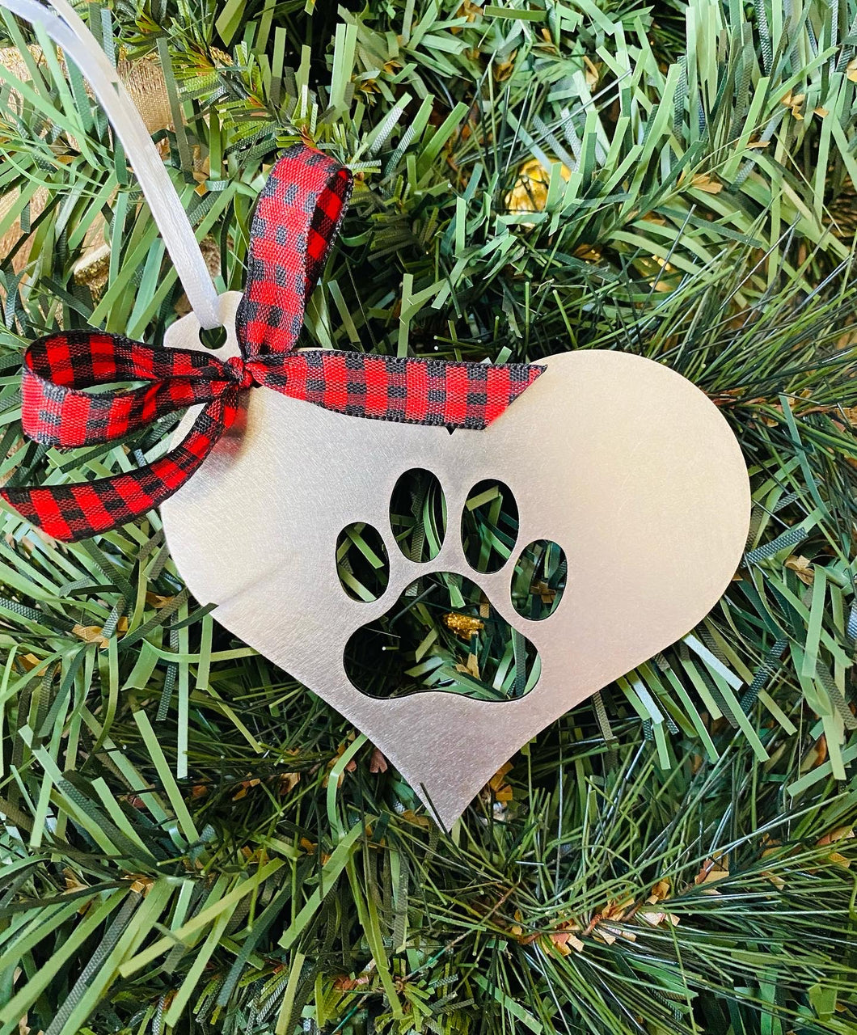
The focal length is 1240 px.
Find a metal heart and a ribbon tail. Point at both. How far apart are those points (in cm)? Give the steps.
Metal heart: at (567, 492), depth: about 18.6 cm
Ribbon tail: at (401, 386), depth: about 18.1 cm
Difference in the image plane: about 2.9 cm
Depth difference = 18.6 - 18.1 = 0.5 cm
Total distance = sqrt(difference in the image plane^2 + depth difference^2) = sqrt(2.9^2 + 0.5^2) = 2.9 cm
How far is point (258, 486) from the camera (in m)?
0.186
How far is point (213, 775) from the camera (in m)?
0.188
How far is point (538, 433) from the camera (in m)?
0.186
